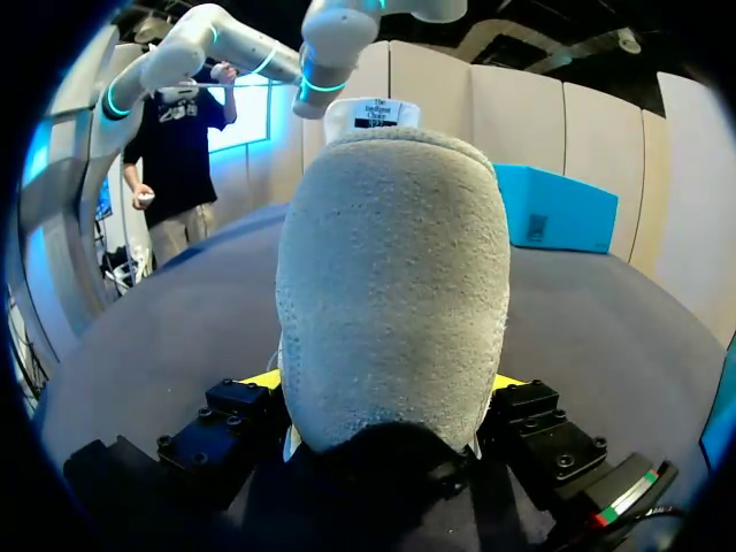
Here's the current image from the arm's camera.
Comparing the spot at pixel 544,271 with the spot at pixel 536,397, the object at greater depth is the spot at pixel 544,271.
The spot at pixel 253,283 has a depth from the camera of 248mm.
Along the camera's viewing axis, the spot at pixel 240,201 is 1649mm out.
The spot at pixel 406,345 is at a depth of 55mm.
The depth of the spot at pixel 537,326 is 180mm.
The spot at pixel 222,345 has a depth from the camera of 154mm.
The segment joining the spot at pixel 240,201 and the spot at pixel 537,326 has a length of 2081mm.
